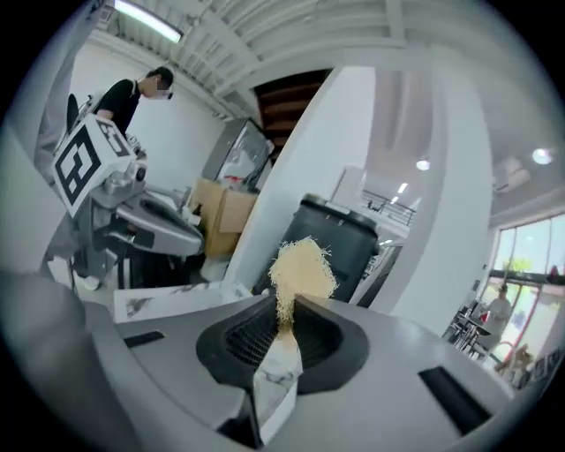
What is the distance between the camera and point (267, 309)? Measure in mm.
approx. 91 mm

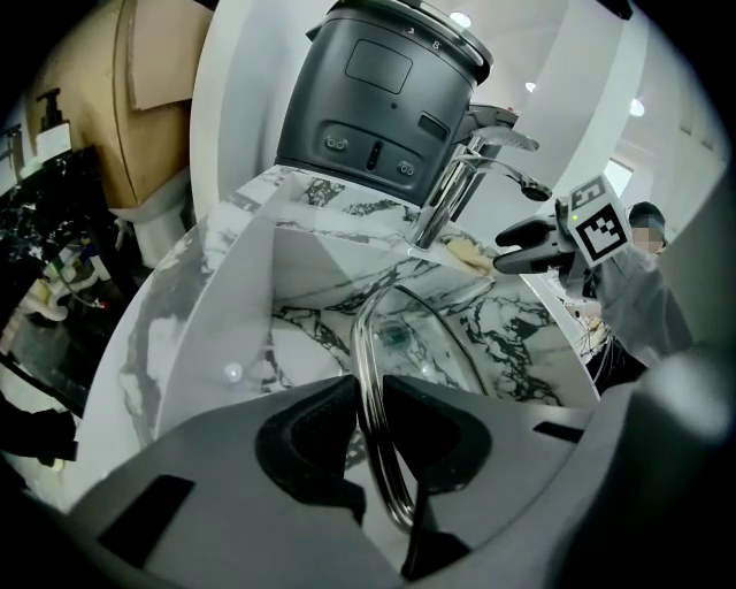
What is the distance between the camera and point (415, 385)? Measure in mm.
approx. 85 mm

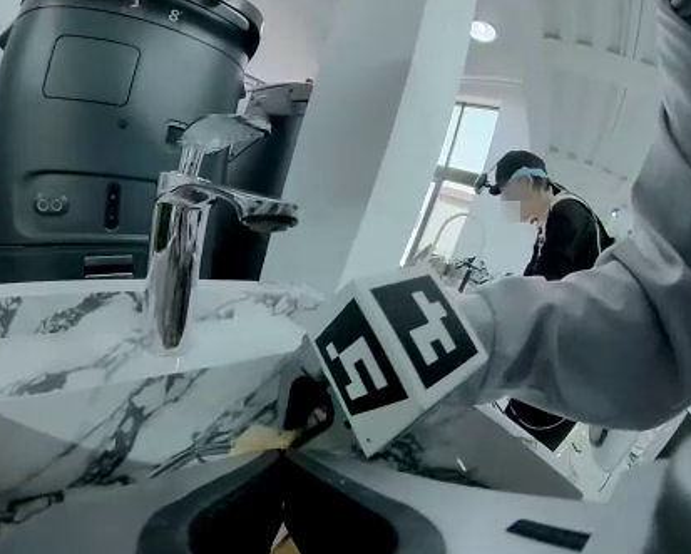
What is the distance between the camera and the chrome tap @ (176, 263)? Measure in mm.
approx. 165 mm

